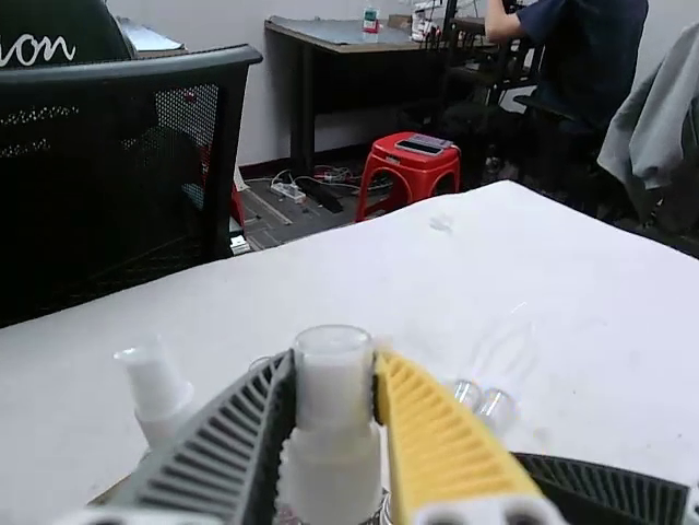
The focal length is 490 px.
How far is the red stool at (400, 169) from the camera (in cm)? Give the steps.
Actual size ≈ 37.7 cm
Opposite edges: (361, 182), (458, 152)
Size in the image = √((458 − 361)² + (182 − 152)²) = 102 px
Depth = focal length × actual size / size in the image = 490 × 37.7 / 102 = 181.1 cm
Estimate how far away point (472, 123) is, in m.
1.888
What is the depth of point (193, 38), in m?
2.074
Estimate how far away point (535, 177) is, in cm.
177.3
